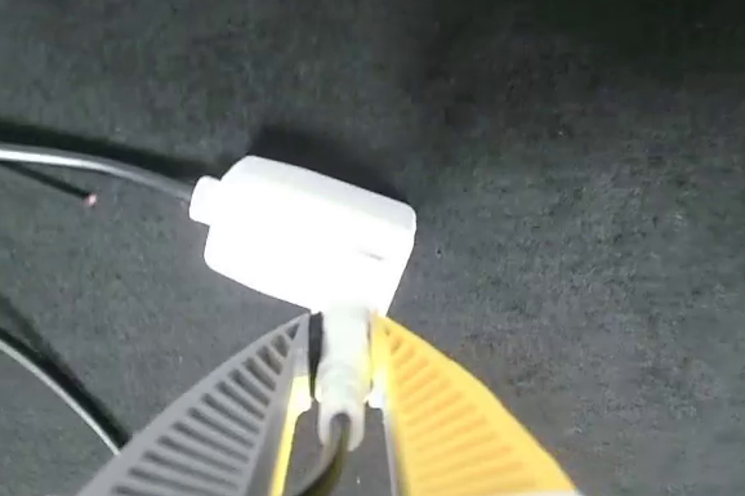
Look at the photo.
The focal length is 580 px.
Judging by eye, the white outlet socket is 149 mm from the camera.
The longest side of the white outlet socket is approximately 60 mm.
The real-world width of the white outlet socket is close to 35 mm.
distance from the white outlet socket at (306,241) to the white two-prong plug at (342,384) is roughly 44 mm
